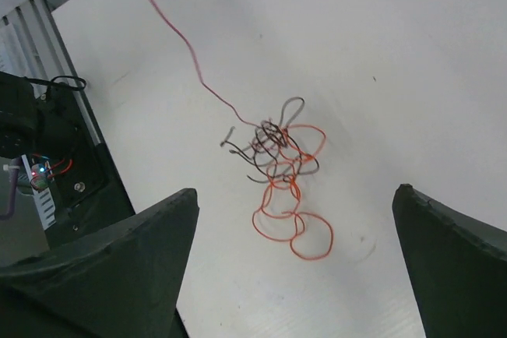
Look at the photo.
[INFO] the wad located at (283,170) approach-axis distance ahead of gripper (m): 0.17
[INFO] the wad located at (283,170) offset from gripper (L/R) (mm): left by 17
